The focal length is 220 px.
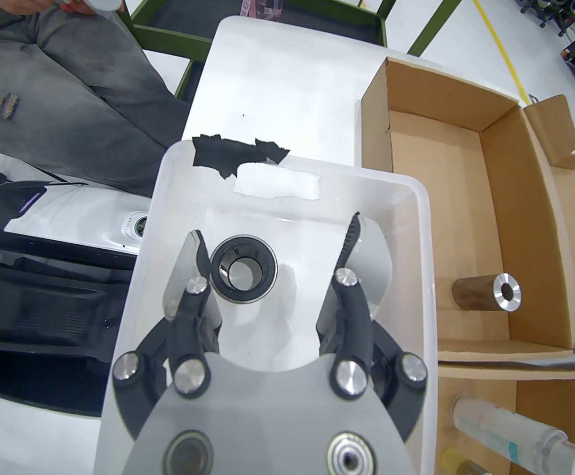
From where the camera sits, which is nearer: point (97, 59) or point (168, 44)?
point (97, 59)

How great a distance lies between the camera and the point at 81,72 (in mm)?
371

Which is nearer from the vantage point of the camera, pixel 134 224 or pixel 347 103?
pixel 347 103

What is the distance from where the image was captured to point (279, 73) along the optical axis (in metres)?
0.307

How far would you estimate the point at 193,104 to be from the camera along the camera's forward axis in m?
0.277

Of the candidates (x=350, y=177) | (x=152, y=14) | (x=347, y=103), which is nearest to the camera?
(x=350, y=177)

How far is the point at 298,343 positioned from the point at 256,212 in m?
0.145

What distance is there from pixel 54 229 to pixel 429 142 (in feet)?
2.324

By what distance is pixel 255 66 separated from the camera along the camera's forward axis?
0.306 meters

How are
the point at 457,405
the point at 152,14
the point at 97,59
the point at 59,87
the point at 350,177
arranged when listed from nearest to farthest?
the point at 350,177 → the point at 457,405 → the point at 59,87 → the point at 97,59 → the point at 152,14

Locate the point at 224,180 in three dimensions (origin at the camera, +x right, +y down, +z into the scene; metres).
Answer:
(-0.049, -0.042, 0.190)

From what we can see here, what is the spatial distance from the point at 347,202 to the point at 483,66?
219.4 cm

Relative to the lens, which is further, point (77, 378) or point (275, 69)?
point (77, 378)

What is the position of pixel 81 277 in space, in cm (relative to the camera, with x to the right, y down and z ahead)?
(-51.2, 12.7, 53.3)

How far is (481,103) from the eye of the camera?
271mm

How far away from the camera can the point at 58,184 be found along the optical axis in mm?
456

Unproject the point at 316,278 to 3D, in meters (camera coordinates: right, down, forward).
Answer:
(0.040, 0.055, 0.235)

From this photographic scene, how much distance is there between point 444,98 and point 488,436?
38.6 centimetres

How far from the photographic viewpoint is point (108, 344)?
478 mm

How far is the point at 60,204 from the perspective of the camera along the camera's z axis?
44.4 cm

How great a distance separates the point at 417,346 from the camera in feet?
0.457

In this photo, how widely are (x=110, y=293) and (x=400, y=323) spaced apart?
614 millimetres

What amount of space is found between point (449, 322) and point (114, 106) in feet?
2.217
